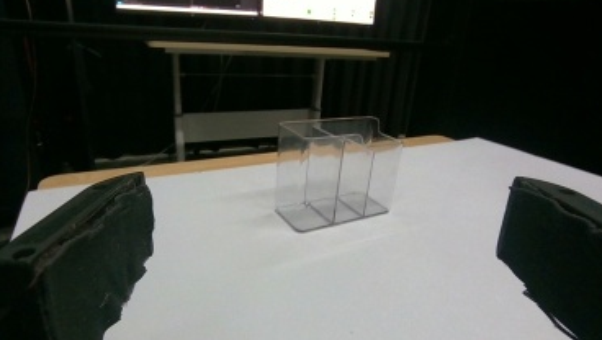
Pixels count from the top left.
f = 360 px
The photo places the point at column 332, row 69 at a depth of 250.0 centimeters.
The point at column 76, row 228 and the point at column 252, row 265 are 25.7 centimeters apart.
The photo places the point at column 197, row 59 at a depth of 201.0 centimeters.
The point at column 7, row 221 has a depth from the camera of 118.8 centimeters.
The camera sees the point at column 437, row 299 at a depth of 28.8 centimeters.
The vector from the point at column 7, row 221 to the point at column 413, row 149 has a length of 134.8 centimeters.
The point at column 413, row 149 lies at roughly 66.8 centimeters from the camera.
